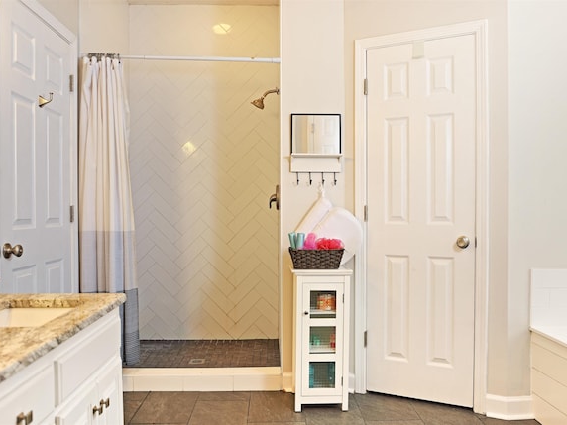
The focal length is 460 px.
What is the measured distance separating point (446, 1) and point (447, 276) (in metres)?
1.56

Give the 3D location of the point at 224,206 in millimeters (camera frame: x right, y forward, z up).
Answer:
(-483, 3758, 48)

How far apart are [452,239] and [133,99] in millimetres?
2685

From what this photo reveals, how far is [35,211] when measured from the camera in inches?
94.0

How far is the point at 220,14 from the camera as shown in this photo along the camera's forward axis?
12.3 feet

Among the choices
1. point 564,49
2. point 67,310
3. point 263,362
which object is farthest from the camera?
point 263,362

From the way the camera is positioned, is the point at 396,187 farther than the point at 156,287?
No

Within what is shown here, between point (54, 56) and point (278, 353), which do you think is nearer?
point (54, 56)

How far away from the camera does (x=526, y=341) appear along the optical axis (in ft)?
8.18

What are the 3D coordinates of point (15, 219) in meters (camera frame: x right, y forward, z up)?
(-1.30, 2.22, -0.03)

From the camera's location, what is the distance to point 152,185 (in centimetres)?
374

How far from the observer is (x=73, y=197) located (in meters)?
2.79

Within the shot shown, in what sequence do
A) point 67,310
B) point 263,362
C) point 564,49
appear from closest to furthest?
1. point 67,310
2. point 564,49
3. point 263,362

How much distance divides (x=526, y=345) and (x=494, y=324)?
201 millimetres

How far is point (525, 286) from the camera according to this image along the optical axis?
98.0 inches

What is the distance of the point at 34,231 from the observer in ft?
7.82

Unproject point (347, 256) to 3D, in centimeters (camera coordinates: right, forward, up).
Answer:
(38, 274, -26)

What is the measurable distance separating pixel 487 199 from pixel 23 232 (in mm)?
2429

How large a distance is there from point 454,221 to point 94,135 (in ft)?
7.19

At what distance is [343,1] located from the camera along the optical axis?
112 inches

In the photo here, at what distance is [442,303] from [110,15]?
2.96 m

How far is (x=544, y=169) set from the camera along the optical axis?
248 cm

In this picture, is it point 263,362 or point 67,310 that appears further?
point 263,362
